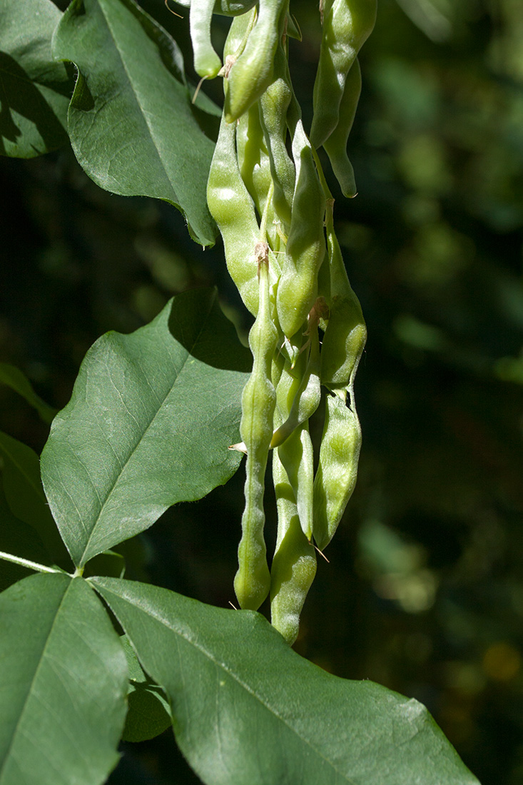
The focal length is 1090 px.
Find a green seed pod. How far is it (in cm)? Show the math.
Position in the image: (256, 447)
Opposite edges: (250, 607), (265, 246)
Apparent size = √((265 − 250)² + (607 − 246)²) = 361 px
Actual size ≈ 5.0 cm
Distance from the camera = focal length × actual size ÷ apparent size = 1090 × 5.0 ÷ 361 = 15.1 cm
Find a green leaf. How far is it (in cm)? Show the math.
Position in the image: (145, 424)
Opposite edges: (68, 547), (220, 313)
Apparent size = √((220 − 68)² + (547 − 313)²) = 279 px
Actual size ≈ 4.3 cm
Distance from the camera = focal length × actual size ÷ apparent size = 1090 × 4.3 ÷ 279 = 16.8 cm
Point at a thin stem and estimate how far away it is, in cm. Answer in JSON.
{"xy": [266, 213], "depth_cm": 15.5}
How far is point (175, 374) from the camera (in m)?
0.17
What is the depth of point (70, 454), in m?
0.16
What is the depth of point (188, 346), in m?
0.18
